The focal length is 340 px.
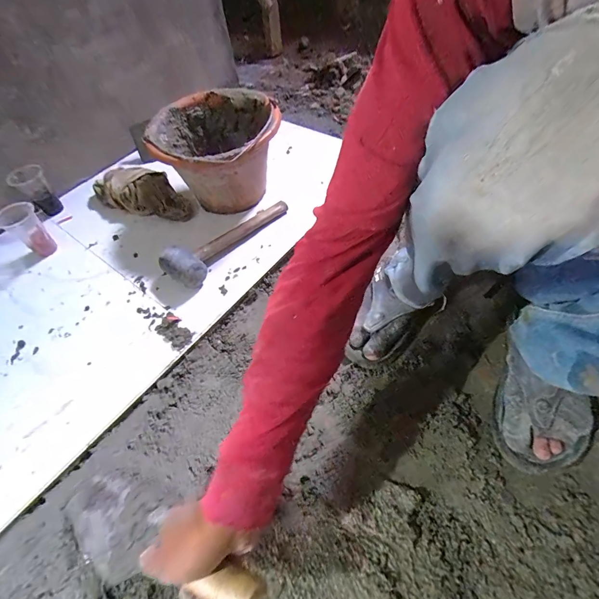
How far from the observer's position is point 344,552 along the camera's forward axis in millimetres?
384

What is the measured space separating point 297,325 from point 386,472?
0.881ft

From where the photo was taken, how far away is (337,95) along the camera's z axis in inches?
43.85

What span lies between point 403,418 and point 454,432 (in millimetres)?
66

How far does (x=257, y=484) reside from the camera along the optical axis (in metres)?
0.289

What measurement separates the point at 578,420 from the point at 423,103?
0.449 meters

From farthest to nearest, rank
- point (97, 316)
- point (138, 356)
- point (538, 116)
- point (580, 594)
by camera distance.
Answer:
point (97, 316)
point (138, 356)
point (580, 594)
point (538, 116)

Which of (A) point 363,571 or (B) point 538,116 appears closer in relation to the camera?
(B) point 538,116

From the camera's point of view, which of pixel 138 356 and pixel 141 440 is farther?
pixel 138 356

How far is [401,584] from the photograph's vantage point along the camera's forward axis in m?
0.363

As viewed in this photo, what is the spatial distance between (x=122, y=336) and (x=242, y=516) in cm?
39.5

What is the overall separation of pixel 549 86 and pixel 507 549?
1.503ft

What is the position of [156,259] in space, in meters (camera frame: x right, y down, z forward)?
(-0.287, -0.080, 0.672)

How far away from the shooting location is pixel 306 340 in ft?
0.954

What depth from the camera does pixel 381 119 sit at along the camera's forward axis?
225 mm

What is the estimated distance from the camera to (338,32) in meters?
1.386

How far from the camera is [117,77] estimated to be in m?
0.786

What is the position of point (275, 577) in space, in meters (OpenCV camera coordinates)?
(-0.027, 0.315, 0.380)

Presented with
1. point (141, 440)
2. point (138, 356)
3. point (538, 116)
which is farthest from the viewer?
point (138, 356)

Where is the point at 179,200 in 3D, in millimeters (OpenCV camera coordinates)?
(-254, -210, 712)

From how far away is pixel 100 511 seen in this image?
421mm

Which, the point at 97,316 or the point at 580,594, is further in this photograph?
the point at 97,316

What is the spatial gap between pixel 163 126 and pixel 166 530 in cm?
68.8
